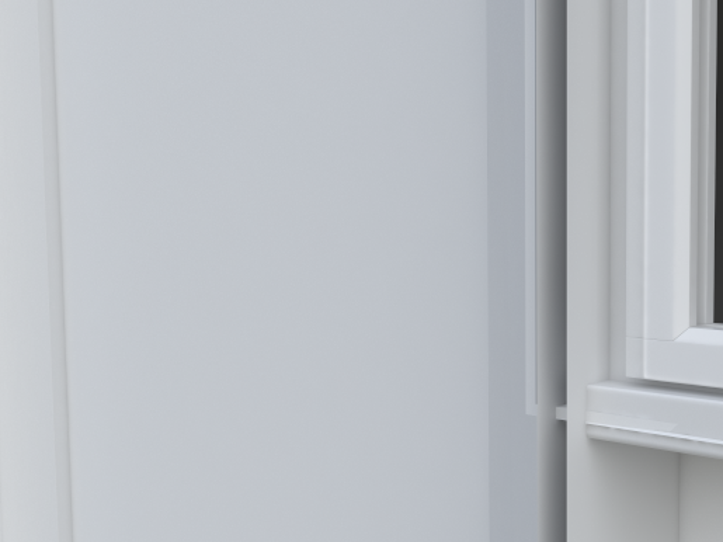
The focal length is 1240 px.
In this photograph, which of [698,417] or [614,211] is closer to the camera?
[698,417]

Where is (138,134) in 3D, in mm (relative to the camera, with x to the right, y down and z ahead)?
(-300, -184, 1657)

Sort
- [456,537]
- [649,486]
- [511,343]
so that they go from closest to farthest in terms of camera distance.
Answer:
1. [649,486]
2. [511,343]
3. [456,537]

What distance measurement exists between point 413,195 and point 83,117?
62 centimetres

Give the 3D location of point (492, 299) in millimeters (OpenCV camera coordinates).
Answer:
(127, 28, 1239)

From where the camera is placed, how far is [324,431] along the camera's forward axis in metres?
1.45

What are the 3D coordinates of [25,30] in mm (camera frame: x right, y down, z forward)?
(-487, -351, 1780)

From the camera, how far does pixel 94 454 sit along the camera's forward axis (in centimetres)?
178

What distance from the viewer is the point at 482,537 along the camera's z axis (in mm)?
1307

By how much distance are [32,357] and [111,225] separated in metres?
0.27

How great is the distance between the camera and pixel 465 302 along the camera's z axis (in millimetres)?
1300

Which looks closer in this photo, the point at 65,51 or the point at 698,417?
the point at 698,417

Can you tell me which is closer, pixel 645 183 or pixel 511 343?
pixel 645 183

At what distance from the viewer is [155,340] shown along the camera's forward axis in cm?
166

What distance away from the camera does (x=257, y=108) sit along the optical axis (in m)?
1.49

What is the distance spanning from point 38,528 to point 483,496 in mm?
842

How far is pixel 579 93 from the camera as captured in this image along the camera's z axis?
100cm

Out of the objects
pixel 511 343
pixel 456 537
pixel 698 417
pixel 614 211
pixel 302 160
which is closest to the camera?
pixel 698 417

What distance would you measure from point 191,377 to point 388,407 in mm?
343

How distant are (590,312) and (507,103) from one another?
0.27 metres

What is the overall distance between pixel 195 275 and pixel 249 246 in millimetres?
112

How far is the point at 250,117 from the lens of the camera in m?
1.50

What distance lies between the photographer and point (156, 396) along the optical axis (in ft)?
5.48
